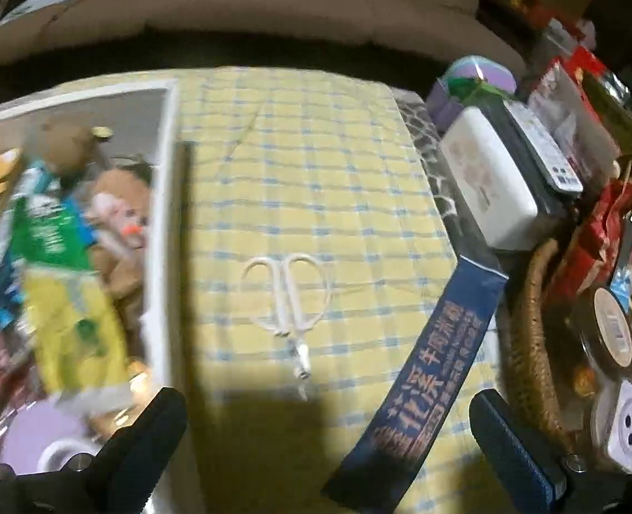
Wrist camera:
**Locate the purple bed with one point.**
not found

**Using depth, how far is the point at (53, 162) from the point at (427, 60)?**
103.7 centimeters

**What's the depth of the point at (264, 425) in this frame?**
22.6 centimeters

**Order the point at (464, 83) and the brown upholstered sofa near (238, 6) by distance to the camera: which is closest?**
the point at (464, 83)

